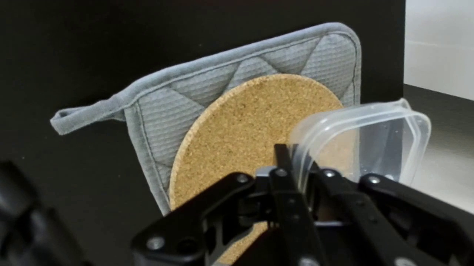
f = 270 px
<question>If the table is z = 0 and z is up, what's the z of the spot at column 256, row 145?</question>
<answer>About 0.8 in.</answer>
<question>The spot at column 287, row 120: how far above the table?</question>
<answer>About 0.7 in.</answer>
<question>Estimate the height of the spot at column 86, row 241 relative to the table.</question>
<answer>About 0.0 in.</answer>
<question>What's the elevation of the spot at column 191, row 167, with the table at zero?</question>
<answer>About 0.8 in.</answer>
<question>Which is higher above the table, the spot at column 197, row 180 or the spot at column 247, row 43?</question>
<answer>The spot at column 197, row 180.</answer>
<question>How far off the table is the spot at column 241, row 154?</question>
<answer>About 0.8 in.</answer>
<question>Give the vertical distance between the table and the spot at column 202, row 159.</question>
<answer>About 0.8 in.</answer>
